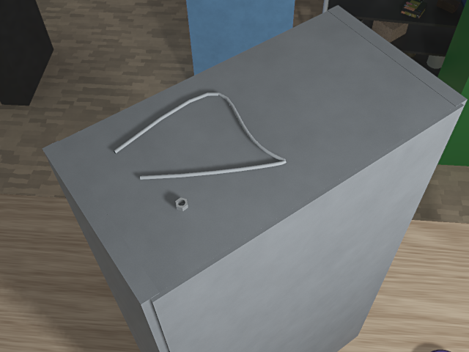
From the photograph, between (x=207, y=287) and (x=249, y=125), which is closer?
(x=207, y=287)

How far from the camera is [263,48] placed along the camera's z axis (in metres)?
0.57

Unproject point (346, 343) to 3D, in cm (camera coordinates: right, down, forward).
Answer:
(21.1, 31.5, 100.2)

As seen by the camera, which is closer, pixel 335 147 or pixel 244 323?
pixel 335 147

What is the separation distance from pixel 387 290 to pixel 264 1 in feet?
4.03

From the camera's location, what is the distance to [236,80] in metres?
0.54

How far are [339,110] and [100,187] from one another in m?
0.24

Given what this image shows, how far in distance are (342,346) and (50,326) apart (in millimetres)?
562

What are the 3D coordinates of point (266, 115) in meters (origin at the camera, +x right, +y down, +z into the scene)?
(0.031, -0.058, 0.513)

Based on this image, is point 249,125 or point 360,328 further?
point 360,328

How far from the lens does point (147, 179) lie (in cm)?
47.0

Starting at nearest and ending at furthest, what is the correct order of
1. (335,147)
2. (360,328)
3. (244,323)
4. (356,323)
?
(335,147) < (244,323) < (356,323) < (360,328)

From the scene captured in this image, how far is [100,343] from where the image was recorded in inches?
40.05

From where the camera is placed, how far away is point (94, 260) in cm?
112.4

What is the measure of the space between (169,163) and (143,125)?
0.05m

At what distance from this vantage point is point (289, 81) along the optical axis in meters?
0.54

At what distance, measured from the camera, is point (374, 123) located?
1.654ft

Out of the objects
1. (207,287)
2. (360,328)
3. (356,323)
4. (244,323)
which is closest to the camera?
(207,287)

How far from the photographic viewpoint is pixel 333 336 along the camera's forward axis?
0.88 meters

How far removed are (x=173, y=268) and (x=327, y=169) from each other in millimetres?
162

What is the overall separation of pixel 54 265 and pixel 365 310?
639 mm

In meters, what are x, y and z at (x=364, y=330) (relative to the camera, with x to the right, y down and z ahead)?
(0.250, 0.296, 1.022)

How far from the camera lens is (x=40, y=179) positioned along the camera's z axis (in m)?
2.13
